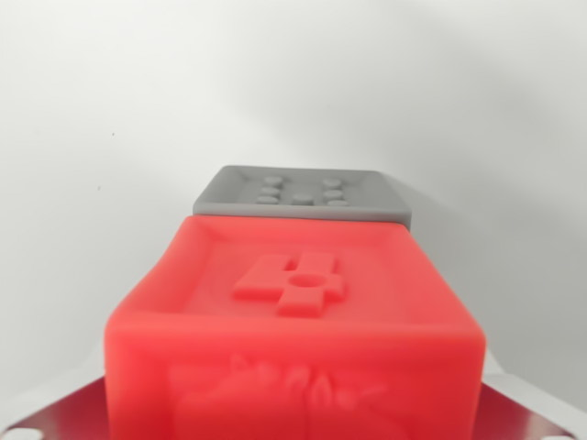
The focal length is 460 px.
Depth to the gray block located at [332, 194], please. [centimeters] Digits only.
12.3
